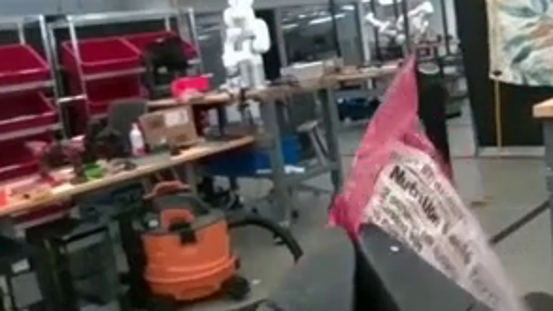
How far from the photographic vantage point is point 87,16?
4.809 m

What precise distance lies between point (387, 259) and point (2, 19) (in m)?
4.869

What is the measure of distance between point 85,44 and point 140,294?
2.353 meters

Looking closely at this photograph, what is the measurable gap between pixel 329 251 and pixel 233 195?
3.977 m

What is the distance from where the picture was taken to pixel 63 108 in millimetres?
4497

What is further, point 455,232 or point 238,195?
point 238,195

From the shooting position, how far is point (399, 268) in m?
0.084

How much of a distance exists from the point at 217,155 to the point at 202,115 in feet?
1.844

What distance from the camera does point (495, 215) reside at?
3608 millimetres

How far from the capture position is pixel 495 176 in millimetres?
4399

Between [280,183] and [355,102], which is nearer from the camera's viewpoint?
[280,183]

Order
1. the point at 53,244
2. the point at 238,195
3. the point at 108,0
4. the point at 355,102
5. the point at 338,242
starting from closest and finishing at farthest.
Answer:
the point at 338,242
the point at 53,244
the point at 238,195
the point at 108,0
the point at 355,102

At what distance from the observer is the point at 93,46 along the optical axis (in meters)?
4.651

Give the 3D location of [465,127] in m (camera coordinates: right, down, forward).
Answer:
(1.643, -0.248, 5.280)

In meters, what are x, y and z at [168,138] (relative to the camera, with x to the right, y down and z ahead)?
(-0.636, -0.103, 3.631)

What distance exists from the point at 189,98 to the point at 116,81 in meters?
0.997

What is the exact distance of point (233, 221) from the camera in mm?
3421

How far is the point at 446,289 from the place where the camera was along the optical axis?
0.078m

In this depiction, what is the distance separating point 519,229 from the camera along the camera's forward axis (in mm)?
3362

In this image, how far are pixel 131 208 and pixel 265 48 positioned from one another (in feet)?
3.955

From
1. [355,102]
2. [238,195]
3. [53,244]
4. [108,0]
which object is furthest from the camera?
[355,102]

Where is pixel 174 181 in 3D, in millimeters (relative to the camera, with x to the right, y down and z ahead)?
(-536, 138, 3235)
